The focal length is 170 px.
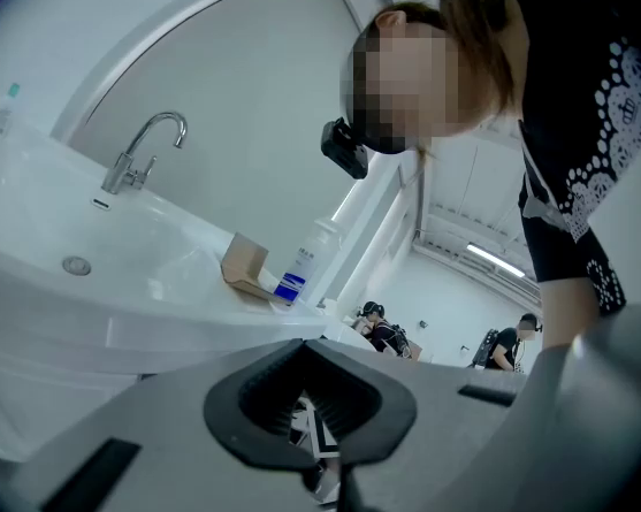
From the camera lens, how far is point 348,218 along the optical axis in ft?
4.938

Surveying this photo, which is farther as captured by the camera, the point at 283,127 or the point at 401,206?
the point at 401,206

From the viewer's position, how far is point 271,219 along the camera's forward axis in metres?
1.009

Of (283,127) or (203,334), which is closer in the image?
(203,334)

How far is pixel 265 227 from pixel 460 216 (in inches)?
137.70

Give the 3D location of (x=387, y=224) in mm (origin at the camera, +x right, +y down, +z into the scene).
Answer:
(991, -459, 2487)

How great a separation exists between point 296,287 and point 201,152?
2.226ft

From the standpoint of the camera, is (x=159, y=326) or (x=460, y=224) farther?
(x=460, y=224)

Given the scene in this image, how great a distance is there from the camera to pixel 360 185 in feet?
5.063

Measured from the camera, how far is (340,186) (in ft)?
4.572

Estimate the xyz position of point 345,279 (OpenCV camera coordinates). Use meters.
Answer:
(0.350, 0.316, 2.363)

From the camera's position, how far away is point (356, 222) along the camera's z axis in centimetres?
148.7

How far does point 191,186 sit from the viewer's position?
1.917 feet

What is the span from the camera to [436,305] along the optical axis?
144.77 inches

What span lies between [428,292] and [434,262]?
29.61 inches

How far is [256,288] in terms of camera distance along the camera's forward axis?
31.2 centimetres

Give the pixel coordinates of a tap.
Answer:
[119,174]

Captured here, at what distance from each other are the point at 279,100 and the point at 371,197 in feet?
3.557

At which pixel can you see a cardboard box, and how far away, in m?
(242, 266), 0.445 m
